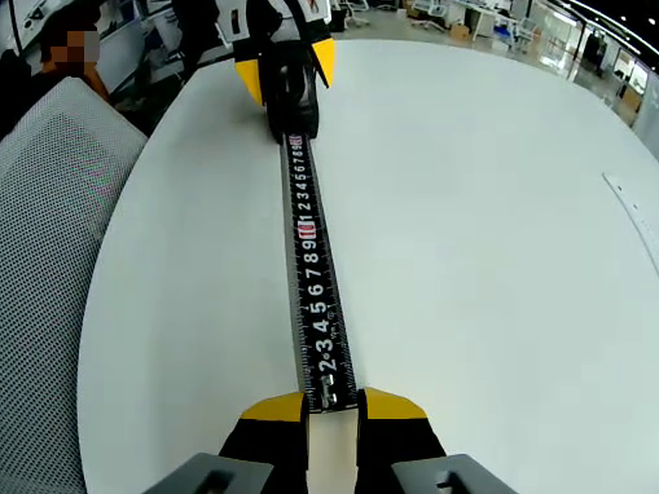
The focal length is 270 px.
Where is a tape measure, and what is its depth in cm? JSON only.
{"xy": [329, 387], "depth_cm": 11.4}
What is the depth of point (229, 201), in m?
0.189
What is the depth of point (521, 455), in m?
0.094
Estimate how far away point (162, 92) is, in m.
0.831
